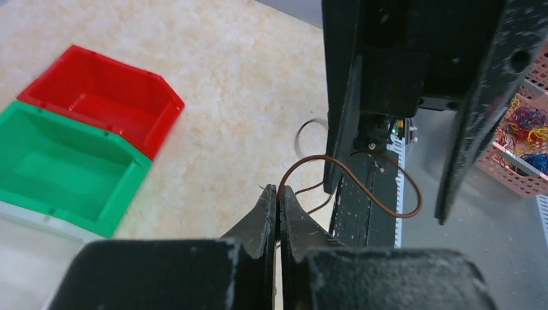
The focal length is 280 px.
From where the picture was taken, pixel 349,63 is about 5.8 inches away.
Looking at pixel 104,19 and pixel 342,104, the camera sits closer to pixel 342,104.
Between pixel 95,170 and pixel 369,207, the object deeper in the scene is pixel 369,207.
